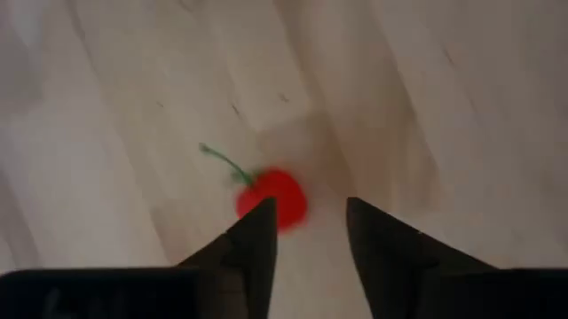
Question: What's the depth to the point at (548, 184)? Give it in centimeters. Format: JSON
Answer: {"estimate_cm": 15.4}

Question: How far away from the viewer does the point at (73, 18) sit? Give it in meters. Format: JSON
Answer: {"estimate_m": 0.203}

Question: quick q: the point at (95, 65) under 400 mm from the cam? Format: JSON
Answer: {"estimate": true}

